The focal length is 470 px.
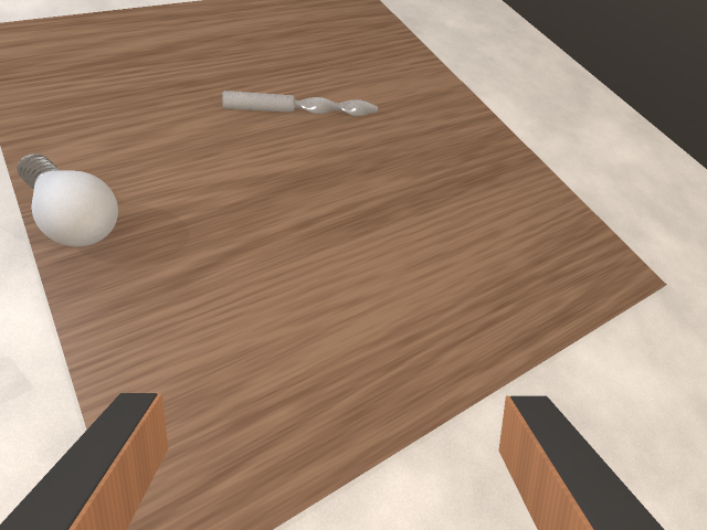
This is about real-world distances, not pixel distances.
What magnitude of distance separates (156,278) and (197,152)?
0.097 metres

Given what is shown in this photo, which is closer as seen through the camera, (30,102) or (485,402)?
(485,402)

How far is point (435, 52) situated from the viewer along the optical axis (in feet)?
1.398

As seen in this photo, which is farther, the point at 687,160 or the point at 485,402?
the point at 687,160

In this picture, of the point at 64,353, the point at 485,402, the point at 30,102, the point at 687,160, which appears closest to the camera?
the point at 64,353

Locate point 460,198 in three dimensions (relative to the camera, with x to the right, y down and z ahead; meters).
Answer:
(0.073, -0.045, 0.323)

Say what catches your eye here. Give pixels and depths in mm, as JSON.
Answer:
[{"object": "bulb", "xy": [69, 202], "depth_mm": 218}]

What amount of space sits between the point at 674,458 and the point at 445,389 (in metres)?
0.125

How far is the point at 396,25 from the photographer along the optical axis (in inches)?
17.09

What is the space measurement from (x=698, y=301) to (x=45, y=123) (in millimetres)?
434

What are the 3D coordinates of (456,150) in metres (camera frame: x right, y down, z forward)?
(0.076, -0.084, 0.351)

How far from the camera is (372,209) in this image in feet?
0.990

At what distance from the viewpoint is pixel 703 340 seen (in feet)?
0.976

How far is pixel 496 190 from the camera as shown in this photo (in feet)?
1.097

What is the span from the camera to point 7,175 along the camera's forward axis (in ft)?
0.869

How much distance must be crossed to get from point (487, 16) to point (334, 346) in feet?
1.340

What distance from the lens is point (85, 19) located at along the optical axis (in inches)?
13.92

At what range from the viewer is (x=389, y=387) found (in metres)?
0.237
